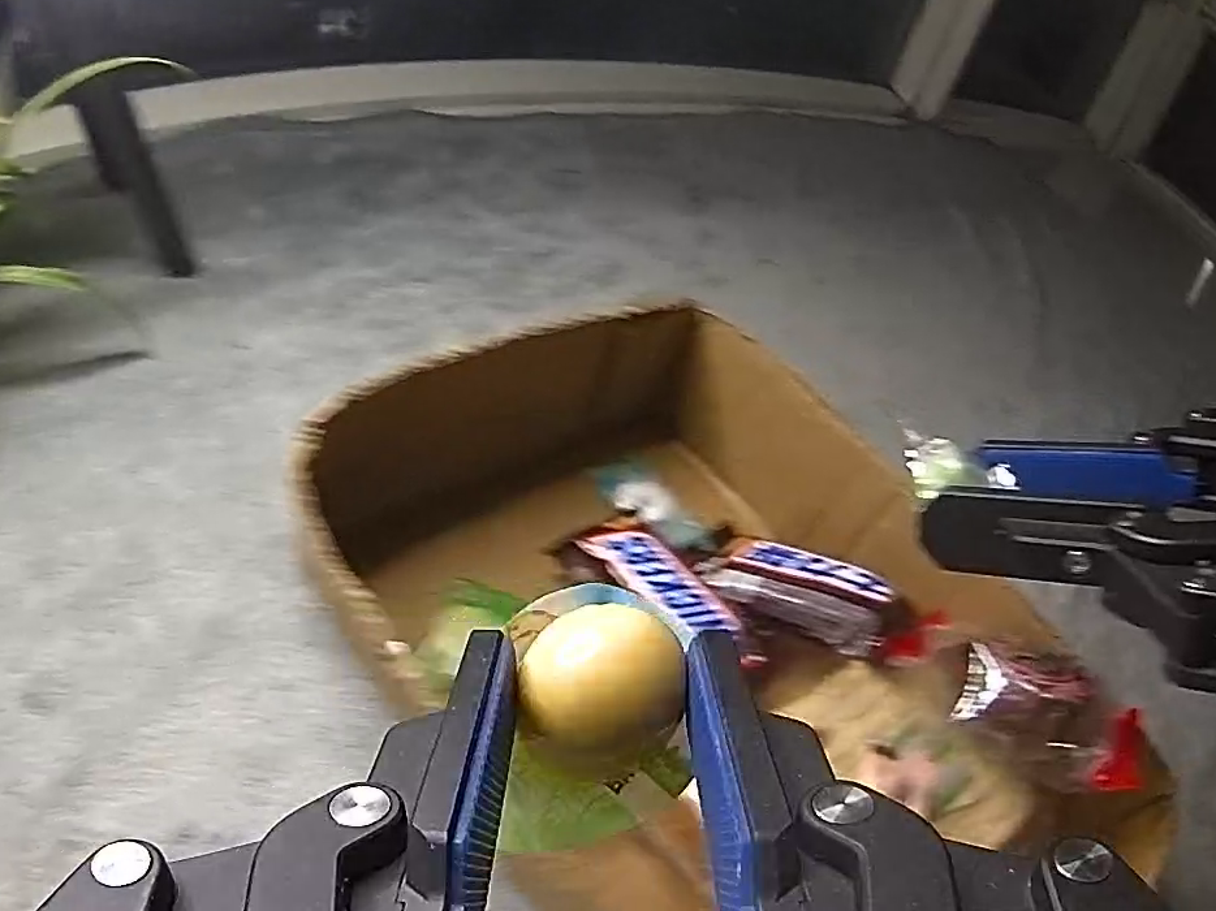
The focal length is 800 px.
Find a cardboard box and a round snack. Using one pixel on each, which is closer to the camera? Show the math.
Cardboard box: at (453, 466), depth ≈ 26.7 cm
Round snack: at (604, 677), depth ≈ 11.4 cm
Comparison: 11.4 < 26.7
Closer to the camera: round snack
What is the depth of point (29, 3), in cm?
20.7
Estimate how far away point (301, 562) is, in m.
0.25
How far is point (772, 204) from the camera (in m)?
0.53
